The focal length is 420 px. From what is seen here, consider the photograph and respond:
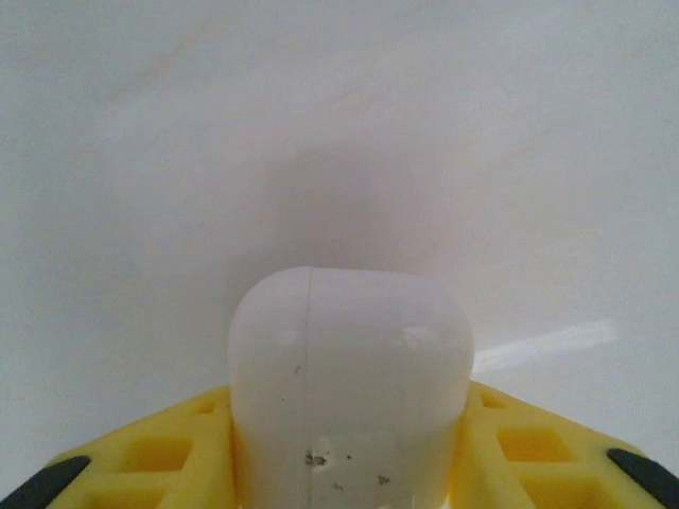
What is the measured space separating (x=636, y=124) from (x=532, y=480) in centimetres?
11.1

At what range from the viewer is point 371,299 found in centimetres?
6.8

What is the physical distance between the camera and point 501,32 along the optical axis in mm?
114

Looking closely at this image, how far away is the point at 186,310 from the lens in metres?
0.12

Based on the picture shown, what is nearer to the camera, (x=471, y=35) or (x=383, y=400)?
(x=383, y=400)

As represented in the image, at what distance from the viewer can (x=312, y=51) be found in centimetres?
11.2

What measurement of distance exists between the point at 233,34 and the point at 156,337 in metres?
0.09

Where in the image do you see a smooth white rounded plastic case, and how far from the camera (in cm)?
(350, 339), 6.6 cm

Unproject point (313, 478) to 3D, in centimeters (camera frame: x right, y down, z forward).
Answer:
(-0.4, 3.8, 6.9)

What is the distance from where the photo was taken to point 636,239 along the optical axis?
0.414ft

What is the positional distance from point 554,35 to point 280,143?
8.2 cm

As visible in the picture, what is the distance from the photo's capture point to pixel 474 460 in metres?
0.06

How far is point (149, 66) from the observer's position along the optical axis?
4.33 inches

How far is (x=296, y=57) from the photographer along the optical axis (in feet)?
0.37

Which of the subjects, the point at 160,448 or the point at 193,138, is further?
the point at 193,138

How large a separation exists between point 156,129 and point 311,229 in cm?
5.0

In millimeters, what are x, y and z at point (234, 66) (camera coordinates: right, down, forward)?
(-28, -50, 111)
